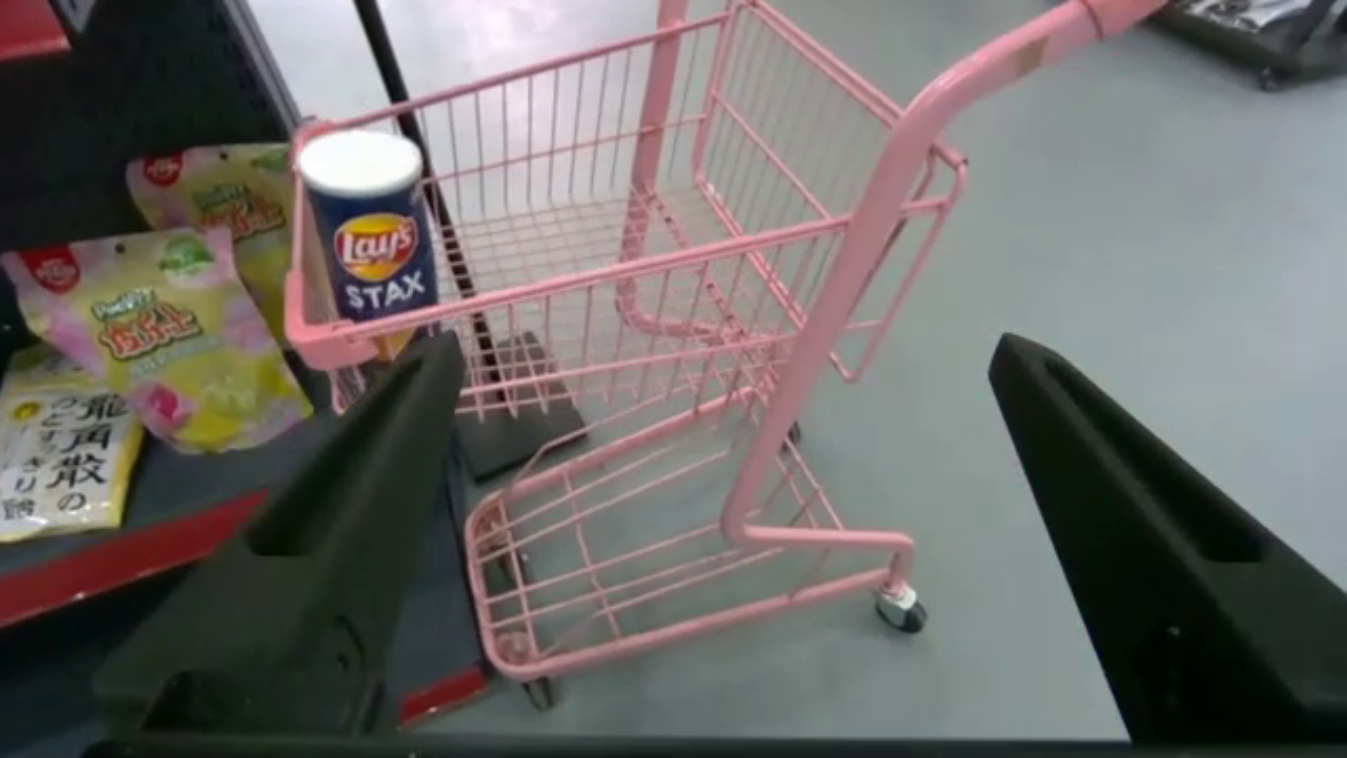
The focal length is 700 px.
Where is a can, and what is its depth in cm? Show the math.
Pixel: (358, 165)
Edges: (350, 131), (401, 311)
Apparent size = √((401 − 350)² + (311 − 131)²) = 187 px
Actual size ≈ 11.6 cm
Distance = focal length × actual size / apparent size = 700 × 11.6 / 187 = 43.4 cm
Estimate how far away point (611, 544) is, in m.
1.171
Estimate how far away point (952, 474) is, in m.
1.264
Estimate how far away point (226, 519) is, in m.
0.623
